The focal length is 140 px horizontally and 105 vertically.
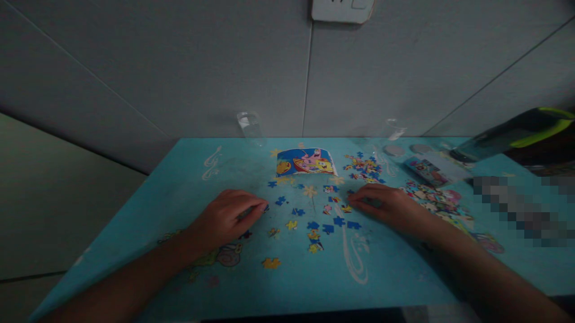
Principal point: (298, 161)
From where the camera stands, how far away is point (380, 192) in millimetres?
241

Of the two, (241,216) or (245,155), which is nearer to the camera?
(241,216)

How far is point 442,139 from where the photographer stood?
472 mm

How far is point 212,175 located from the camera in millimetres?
331

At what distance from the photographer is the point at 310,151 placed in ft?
1.20

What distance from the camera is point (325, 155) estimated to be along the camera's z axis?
0.38 metres

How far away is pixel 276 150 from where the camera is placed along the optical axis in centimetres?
39.6

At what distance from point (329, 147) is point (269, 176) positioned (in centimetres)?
20.9

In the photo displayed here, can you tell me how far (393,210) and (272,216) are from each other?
8.30 inches

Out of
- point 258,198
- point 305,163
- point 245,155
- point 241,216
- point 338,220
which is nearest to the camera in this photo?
point 241,216

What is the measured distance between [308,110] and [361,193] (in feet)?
1.02

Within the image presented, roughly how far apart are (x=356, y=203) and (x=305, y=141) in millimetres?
270

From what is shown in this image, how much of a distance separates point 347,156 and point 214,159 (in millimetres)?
356

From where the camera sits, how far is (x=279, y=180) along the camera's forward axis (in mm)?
328

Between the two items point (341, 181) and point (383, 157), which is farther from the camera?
point (383, 157)

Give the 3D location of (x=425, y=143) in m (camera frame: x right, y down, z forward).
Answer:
(0.400, -0.077, 0.441)

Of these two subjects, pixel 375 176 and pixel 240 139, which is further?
pixel 240 139

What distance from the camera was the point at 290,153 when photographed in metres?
0.36

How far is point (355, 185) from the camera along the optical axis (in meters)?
0.33

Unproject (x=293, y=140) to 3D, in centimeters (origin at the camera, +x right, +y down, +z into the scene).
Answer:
(-1.7, -9.3, 43.9)

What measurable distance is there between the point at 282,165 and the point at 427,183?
0.35 meters

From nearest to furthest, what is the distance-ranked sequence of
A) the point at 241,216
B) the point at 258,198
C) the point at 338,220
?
the point at 241,216 < the point at 258,198 < the point at 338,220

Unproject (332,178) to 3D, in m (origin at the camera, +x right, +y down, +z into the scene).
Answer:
(0.082, 0.053, 0.338)
